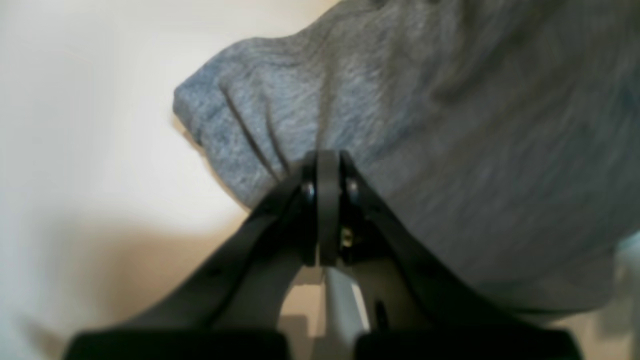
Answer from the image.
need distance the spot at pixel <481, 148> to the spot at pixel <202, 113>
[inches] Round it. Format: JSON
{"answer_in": 6}
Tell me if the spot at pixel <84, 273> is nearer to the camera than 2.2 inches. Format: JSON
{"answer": false}
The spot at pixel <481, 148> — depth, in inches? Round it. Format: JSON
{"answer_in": 5}
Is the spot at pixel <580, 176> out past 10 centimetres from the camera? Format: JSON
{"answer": true}
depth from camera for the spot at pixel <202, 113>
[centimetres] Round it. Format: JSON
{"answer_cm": 14}
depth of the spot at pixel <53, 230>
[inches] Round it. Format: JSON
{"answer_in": 6}
